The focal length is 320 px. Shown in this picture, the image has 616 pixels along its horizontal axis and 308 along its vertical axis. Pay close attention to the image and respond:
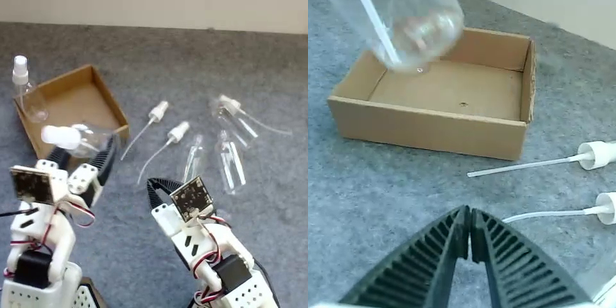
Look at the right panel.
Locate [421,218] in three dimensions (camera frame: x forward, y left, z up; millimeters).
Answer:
(225, 27, -44)

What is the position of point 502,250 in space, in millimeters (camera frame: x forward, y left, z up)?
(100, -13, -30)

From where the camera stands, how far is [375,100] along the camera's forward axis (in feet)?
1.027

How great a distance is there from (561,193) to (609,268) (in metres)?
0.064

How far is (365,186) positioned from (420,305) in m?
0.173

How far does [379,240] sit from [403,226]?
0.055ft

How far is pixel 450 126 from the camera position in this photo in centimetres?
24.5

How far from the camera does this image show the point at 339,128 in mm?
269

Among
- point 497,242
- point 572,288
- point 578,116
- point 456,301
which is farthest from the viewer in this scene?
point 578,116

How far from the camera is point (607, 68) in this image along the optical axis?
379 mm

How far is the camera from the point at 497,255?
98 millimetres

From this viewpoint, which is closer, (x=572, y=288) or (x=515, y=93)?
(x=572, y=288)

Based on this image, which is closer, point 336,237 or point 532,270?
point 532,270

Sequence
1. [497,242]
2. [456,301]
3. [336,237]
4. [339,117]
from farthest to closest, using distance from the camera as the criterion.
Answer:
1. [339,117]
2. [336,237]
3. [456,301]
4. [497,242]

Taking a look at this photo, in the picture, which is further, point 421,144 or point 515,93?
point 515,93

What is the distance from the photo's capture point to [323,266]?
0.661ft

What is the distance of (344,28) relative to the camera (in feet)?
1.361

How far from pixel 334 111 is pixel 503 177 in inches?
5.49

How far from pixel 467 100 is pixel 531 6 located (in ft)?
0.799

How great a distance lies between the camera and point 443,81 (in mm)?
341

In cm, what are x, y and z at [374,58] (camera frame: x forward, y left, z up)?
(31.8, 8.4, 9.2)

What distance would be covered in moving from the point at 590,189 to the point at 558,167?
3.2 cm

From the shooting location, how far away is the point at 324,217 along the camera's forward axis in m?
0.225
